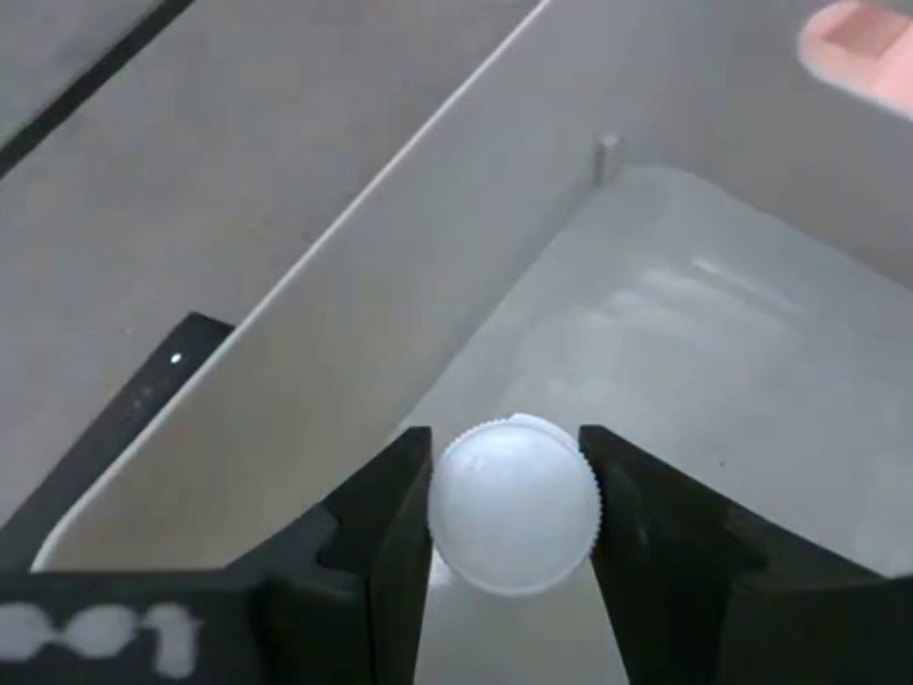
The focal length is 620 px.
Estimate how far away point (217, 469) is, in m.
0.114
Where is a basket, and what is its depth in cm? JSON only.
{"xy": [759, 383], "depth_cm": 16.4}
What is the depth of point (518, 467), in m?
0.089
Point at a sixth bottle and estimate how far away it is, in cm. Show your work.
Location: (512, 505)
Edge pixels: (473, 429), (553, 587)
Apparent size = sqrt((553 - 473)**2 + (587 - 429)**2) = 177 px
Actual size ~ 2.5 cm
Distance = focal length * actual size / apparent size = 620 * 2.5 / 177 = 8.8 cm
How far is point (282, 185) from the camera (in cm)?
117.8
